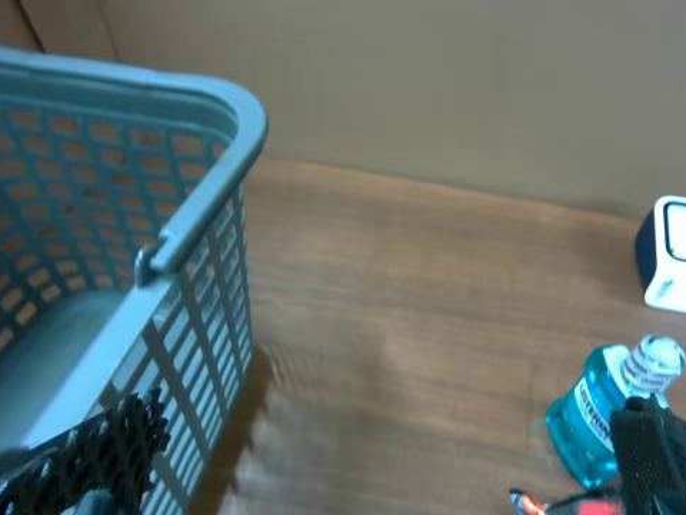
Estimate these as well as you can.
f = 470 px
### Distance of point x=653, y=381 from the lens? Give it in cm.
about 30.1 cm

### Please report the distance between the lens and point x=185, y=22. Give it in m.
about 0.636 m

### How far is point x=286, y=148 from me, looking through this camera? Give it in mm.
about 737 mm

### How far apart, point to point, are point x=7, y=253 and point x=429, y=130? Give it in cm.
about 50.4 cm

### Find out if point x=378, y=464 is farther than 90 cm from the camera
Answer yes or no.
no

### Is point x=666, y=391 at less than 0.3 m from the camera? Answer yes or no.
no

